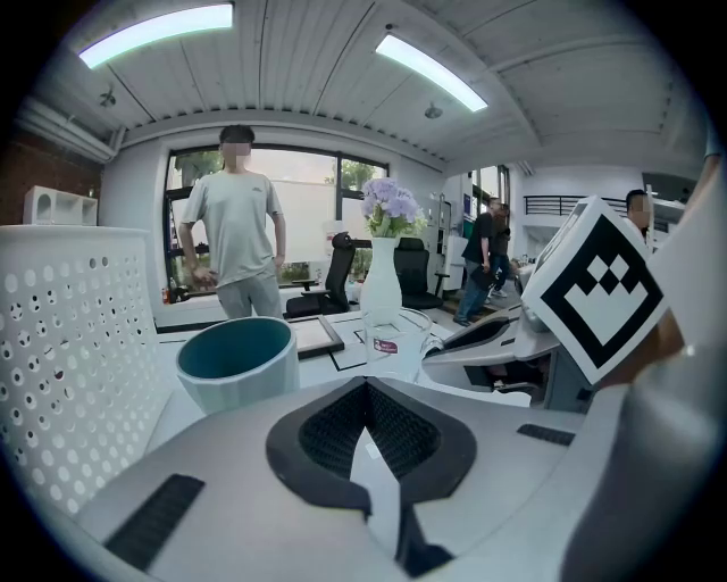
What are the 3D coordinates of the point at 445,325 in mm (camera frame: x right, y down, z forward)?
(1148, 434, 2210)

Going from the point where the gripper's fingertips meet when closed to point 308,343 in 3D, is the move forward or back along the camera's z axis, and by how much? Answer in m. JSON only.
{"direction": "forward", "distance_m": 0.192}

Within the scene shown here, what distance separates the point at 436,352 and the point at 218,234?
1.144 metres

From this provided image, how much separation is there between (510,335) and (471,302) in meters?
2.516

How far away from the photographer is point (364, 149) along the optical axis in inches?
87.35

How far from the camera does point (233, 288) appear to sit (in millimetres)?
868

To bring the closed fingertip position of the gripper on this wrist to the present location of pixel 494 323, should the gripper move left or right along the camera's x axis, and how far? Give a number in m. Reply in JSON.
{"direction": "right", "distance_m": 0.116}

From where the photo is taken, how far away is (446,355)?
142 mm

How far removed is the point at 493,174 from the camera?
13.951 feet

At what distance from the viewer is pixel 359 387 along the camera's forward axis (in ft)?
0.320

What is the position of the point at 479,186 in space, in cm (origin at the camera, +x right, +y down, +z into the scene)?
(345.8, -316.4, 399.2)

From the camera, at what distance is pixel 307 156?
2.151m

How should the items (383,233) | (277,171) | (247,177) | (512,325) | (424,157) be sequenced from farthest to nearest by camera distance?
1. (424,157)
2. (277,171)
3. (247,177)
4. (383,233)
5. (512,325)

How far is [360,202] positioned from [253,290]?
8.087 ft

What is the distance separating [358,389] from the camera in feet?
0.318

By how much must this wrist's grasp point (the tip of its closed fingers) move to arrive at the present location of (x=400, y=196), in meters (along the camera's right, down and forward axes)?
(0.065, -0.241, 0.188)

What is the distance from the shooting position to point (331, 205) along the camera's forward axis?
8.285 ft

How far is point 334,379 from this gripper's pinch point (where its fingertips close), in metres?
0.153

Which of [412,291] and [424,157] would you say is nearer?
[412,291]

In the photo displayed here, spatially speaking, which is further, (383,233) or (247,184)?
(247,184)

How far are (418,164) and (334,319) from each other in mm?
3542

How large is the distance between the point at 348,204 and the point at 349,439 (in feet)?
9.924

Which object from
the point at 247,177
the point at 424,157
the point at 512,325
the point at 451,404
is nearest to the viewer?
the point at 451,404

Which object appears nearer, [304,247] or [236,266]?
[236,266]

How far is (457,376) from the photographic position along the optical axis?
13.0 cm

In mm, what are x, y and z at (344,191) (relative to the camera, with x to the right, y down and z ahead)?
(-287, -1672, 2542)

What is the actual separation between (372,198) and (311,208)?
252.9cm
